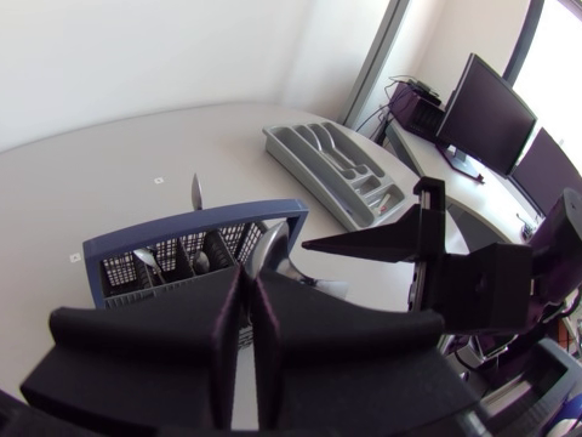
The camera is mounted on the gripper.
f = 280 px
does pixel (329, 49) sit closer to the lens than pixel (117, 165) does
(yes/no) No.
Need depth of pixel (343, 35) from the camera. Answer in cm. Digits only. 98.4
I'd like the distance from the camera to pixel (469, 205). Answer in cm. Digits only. 99.8
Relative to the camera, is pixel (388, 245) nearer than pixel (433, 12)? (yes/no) Yes.
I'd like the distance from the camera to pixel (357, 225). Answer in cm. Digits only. 56.8
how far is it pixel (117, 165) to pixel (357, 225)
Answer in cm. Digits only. 52.1
